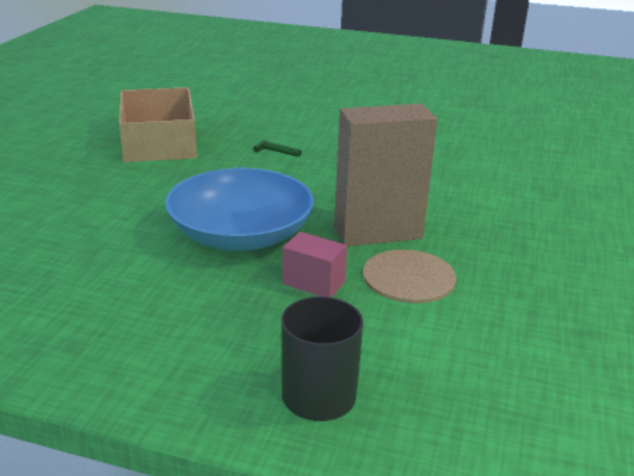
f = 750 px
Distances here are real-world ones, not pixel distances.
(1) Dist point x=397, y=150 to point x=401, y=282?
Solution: around 0.122 meters
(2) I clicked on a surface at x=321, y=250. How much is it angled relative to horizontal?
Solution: around 1°
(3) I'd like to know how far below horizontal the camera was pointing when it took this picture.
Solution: around 30°
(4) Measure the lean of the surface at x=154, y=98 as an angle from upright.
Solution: around 0°
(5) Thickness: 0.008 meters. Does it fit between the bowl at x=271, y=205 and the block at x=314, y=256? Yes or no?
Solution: yes
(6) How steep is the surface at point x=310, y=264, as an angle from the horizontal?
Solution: around 89°
